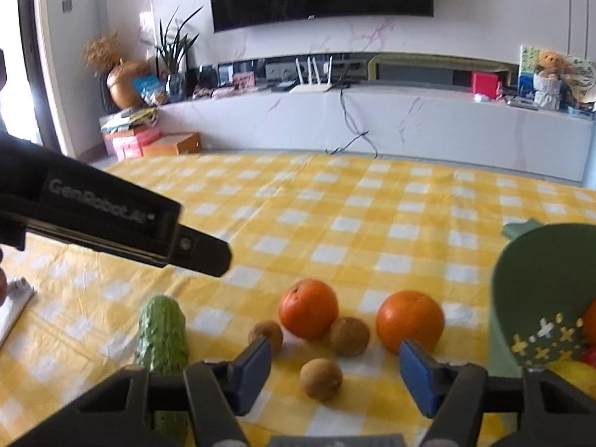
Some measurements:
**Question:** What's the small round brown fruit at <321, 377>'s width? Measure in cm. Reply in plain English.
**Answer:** From the image, the width of the small round brown fruit at <321, 377> is estimated at 2.7 centimetres.

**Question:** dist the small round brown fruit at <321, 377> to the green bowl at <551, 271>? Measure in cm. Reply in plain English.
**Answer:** The real-world distance between the small round brown fruit at <321, 377> and the green bowl at <551, 271> is approximately 17.8 centimetres.

